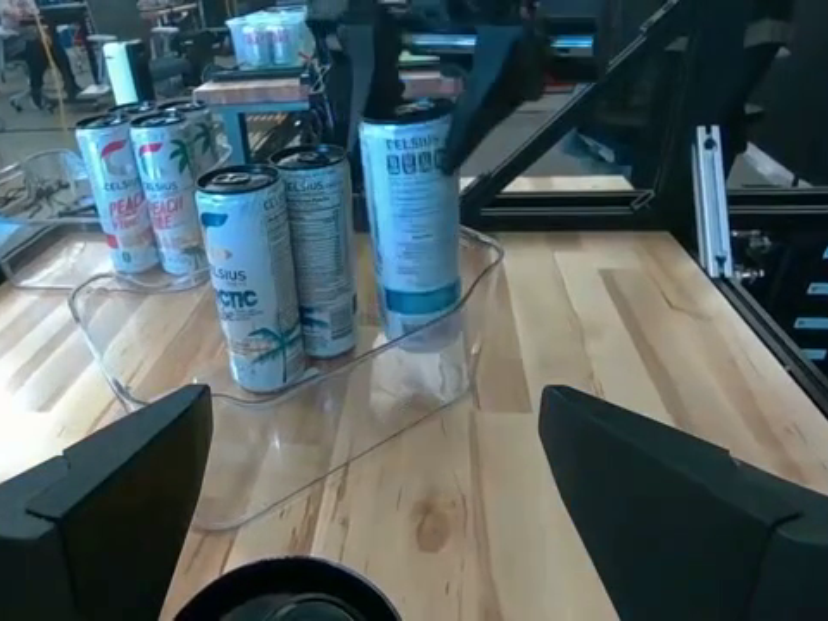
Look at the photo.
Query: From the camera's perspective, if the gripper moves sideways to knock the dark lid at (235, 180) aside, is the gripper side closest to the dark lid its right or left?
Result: left
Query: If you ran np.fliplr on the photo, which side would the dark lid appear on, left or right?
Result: right
